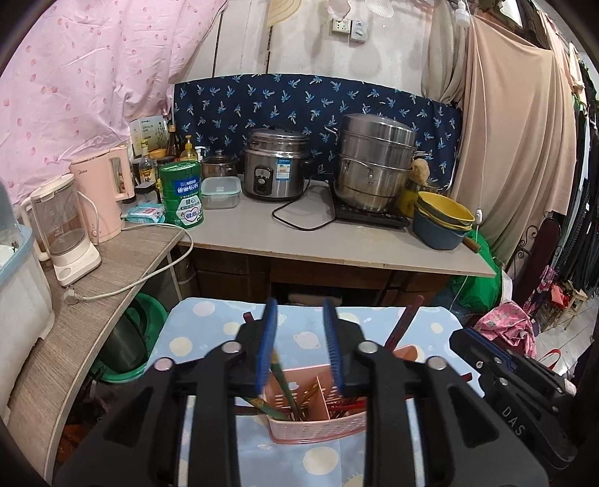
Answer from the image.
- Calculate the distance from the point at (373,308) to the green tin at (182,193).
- ~22.8 in
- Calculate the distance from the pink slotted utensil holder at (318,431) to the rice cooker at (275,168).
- ~29.8 in
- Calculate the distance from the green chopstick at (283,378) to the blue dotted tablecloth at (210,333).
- ~9.6 in
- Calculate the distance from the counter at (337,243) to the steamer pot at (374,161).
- ~11.5 in
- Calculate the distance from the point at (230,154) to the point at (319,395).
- ~44.2 in
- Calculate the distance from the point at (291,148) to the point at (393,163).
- ~14.1 in
